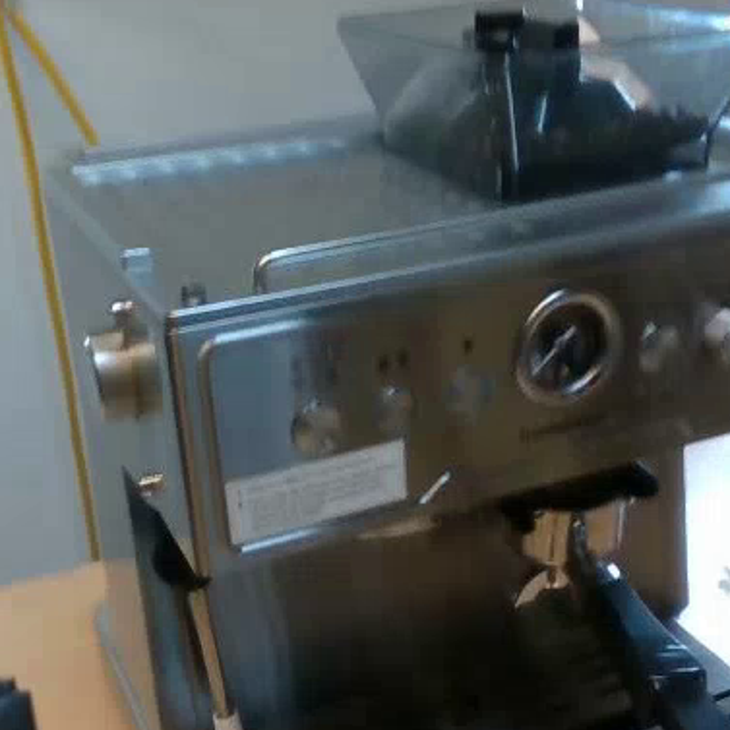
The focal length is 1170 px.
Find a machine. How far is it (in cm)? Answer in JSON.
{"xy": [372, 485], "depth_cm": 43.0}
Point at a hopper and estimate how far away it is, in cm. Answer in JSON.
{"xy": [566, 88], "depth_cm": 45.2}
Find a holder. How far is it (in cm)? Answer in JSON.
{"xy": [556, 562], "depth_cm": 54.5}
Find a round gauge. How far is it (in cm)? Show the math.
Location: (570, 345)
Opposite edges: (558, 403), (578, 293)
Size in the image = √((578 - 558)² + (403 - 293)²) = 112 px
Physical size ≈ 4.3 cm
Distance = focal length · physical size / size in the image = 1170 · 4.3 / 112 = 44.9 cm
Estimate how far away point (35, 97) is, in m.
1.19
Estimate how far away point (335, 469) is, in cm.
42.0
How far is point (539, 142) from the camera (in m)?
0.46
